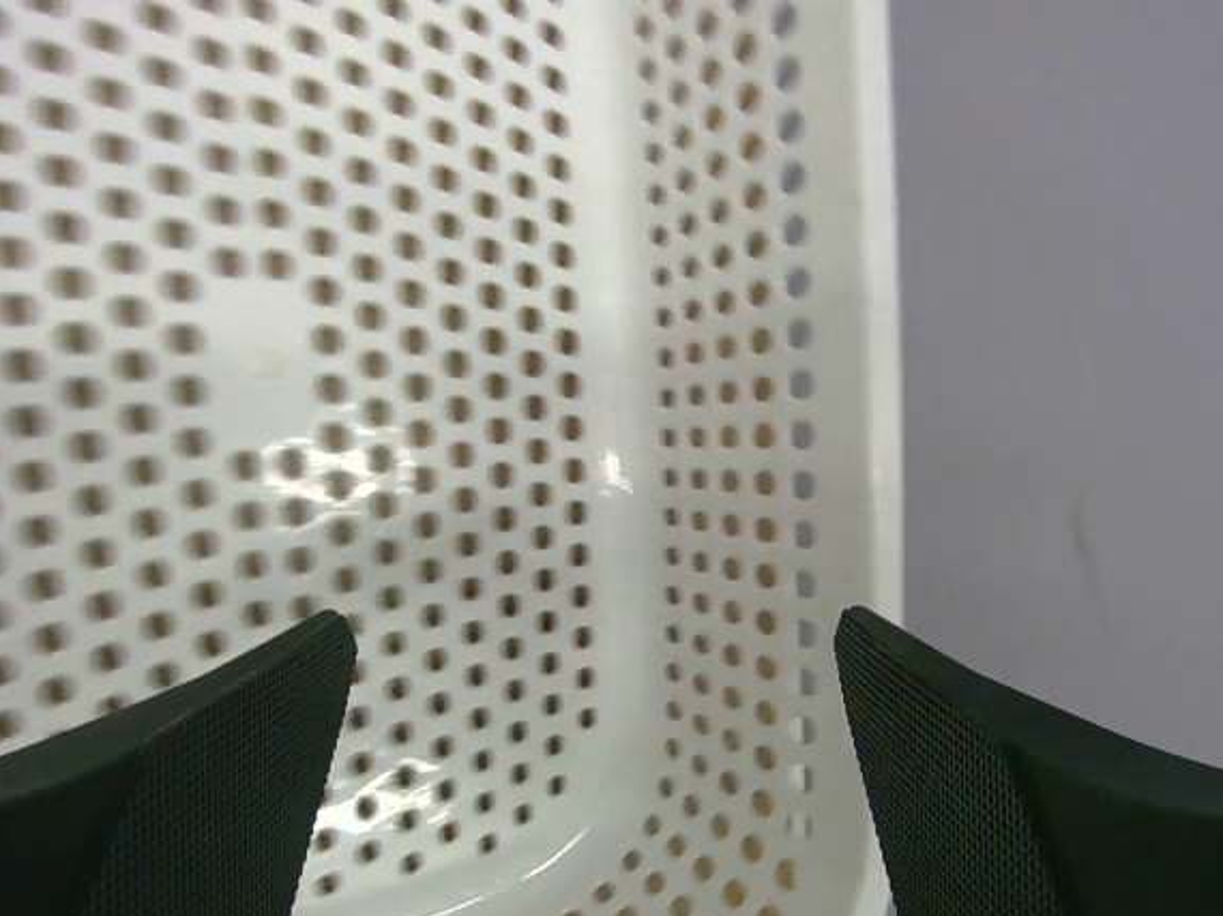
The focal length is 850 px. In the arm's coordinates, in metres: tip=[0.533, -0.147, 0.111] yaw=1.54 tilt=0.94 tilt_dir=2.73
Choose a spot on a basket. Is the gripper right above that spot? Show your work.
Basket: at (455, 322)
Where the gripper would land: (452, 588)
Gap right in the image ≈ 0.002 m
Gap up in the image ≈ 0.071 m
Image right, in the arm's axes = (cos(yaw), sin(yaw)) = (cos(1.54), sin(1.54)) = (0.031, 1.000)
Image up, in the arm's axes = (-sin(yaw), cos(yaw)) = (-1.000, 0.031)
Move = gap right · image right + gap up · image up = 0.002 · (0.031, 1.000) + 0.071 · (-1.000, 0.031) = (-0.071, 0.004) m
New position = tip + move = (0.533, -0.147) + (-0.071, 0.004) = (0.462, -0.143) m
Distance to move = √((-0.071)² + 0.004²) = 0.071 m
Lined up (within 0.02 m)? 0.071 ≥ 0.02, so no
